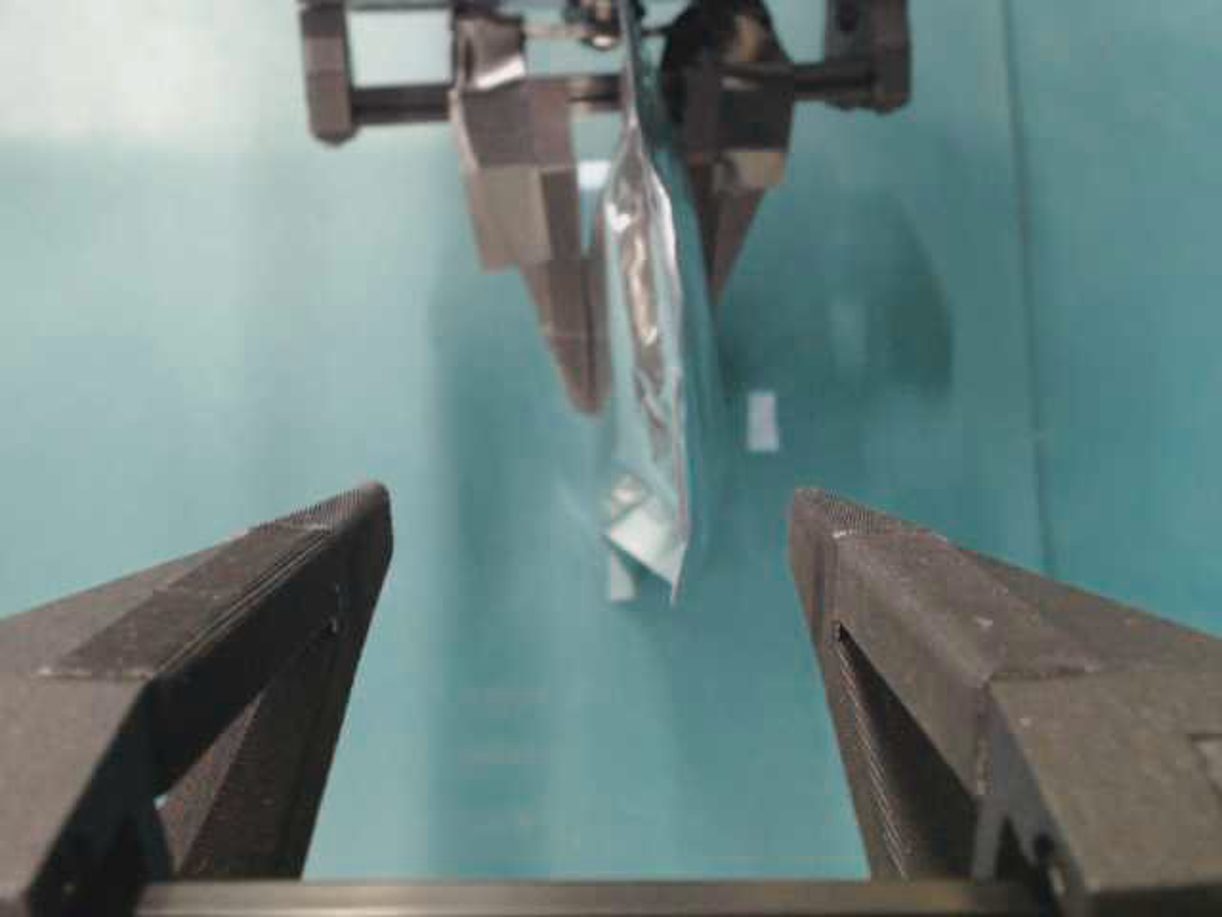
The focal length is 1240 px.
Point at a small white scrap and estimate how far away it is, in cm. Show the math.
Location: (760, 402)
Opposite edges: (763, 390), (763, 451)
Apparent span = 451 − 390 = 61 px
True span ≈ 2.0 cm
Depth = focal length × true span / apparent span = 1240 × 2.0 / 61 = 40.7 cm
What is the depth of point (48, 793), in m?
0.079
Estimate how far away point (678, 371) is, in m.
0.205
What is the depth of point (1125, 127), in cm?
41.5
